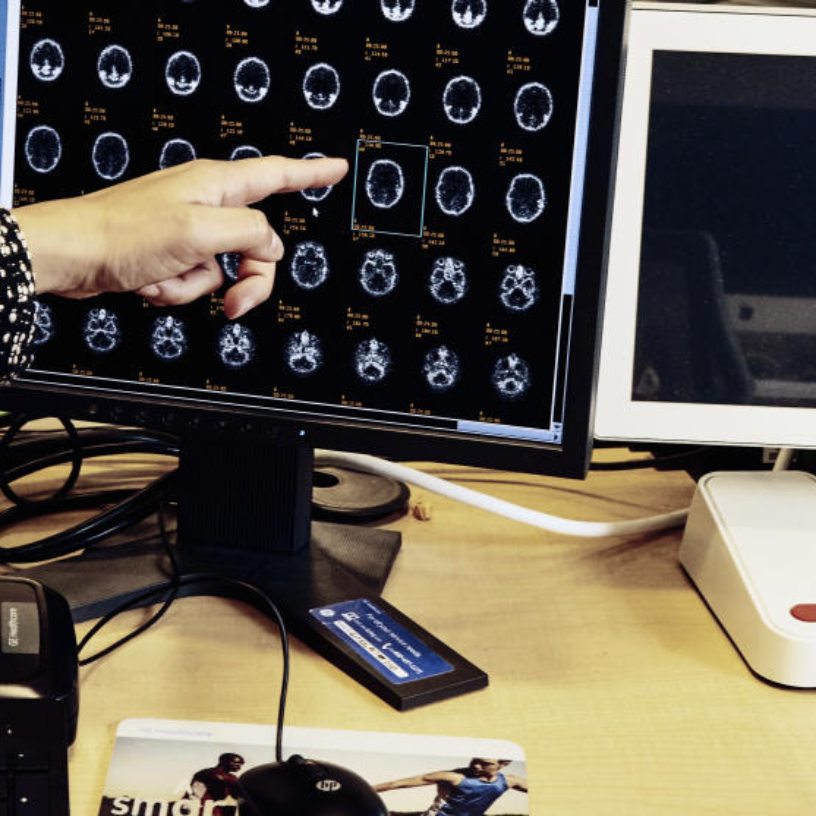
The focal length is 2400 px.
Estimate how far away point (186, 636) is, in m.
1.14
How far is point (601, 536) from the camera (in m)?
1.25
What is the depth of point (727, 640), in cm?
115.1
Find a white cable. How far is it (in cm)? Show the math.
Pixel: (501, 506)
Edges: (320, 457), (683, 523)
Span in pixels = sqrt((683 - 320)^2 + (523 - 457)^2) = 369 px
Actual span: about 19.2 cm
Depth = focal length * actual span / span in pixels = 2400 * 19.2 / 369 = 124.9 cm
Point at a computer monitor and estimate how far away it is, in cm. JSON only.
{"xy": [260, 46], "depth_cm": 114.0}
